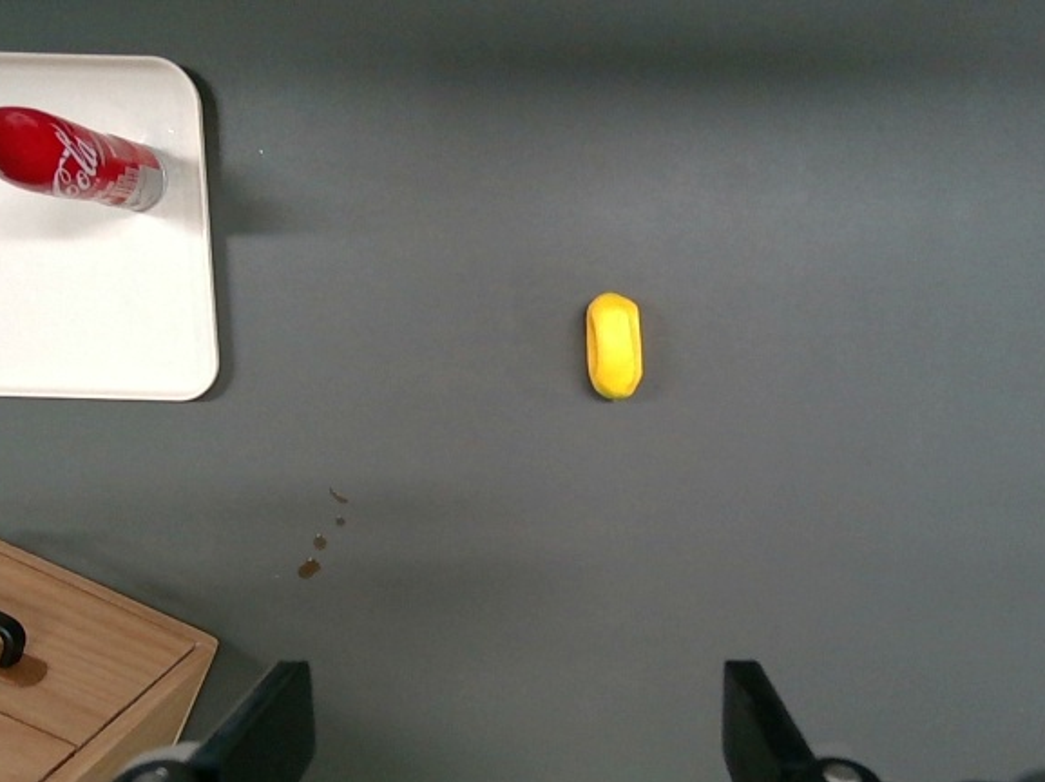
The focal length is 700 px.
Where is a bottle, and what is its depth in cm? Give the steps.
Pixel: (57, 158)
Endpoints: (50, 194), (74, 122)
Size in the image = sqrt((74 - 50)**2 + (194 - 122)**2) = 76 px
True size ~ 5.2 cm
Distance from the camera = focal length * true size / size in the image = 700 * 5.2 / 76 = 47.9 cm
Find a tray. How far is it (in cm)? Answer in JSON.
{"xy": [93, 308], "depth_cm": 57.3}
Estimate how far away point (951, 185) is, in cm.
55.4
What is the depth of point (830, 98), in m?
0.54
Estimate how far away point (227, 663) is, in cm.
63.6
